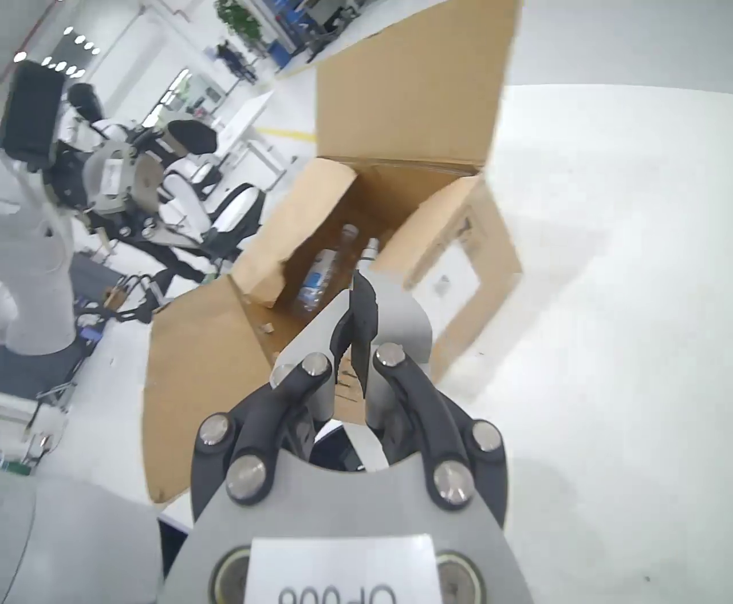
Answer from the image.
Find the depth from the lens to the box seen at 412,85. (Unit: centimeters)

23.6

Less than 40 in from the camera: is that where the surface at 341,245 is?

Yep.

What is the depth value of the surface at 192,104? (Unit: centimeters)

499.6

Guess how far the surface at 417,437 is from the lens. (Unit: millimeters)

67

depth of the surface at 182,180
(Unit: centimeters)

202.1

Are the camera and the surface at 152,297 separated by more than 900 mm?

Yep.

